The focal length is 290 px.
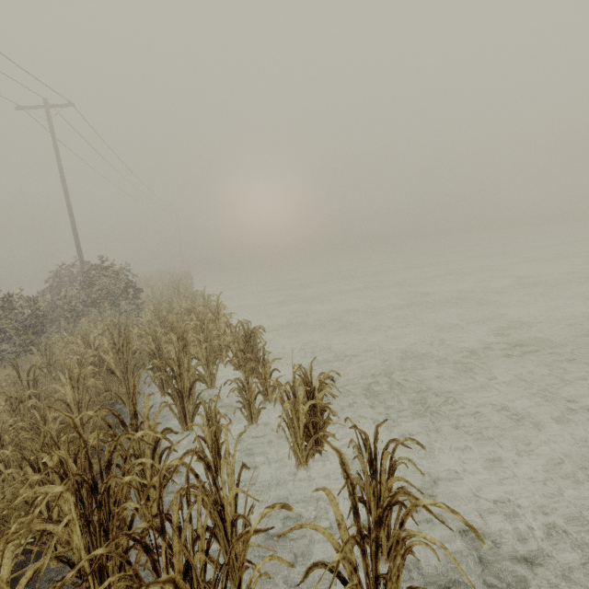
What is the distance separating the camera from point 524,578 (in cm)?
264

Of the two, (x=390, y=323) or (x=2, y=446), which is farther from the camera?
(x=390, y=323)

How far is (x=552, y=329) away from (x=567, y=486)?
5.82 m

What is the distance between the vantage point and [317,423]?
4.07 metres

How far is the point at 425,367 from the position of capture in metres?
6.73

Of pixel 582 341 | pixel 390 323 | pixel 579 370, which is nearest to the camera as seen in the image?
pixel 579 370

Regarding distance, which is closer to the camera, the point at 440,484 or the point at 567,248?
the point at 440,484

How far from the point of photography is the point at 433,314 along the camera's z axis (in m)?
10.5

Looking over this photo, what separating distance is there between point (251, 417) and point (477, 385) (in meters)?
4.37

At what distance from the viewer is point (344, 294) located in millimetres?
16406

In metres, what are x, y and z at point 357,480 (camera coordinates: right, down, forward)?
(0.57, 1.68, 2.66)

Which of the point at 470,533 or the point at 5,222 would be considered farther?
the point at 5,222

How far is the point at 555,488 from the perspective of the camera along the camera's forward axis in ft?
11.3

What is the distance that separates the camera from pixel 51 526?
221cm

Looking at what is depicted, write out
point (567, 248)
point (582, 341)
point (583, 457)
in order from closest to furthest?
point (583, 457) → point (582, 341) → point (567, 248)

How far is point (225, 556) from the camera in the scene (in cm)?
264

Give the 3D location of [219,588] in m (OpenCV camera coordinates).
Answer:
(-0.73, 2.86, 2.87)

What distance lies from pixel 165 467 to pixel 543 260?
22.6 meters

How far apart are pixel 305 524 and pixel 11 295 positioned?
40.3ft

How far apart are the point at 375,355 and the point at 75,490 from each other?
6.70 m

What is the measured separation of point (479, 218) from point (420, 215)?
1310 centimetres
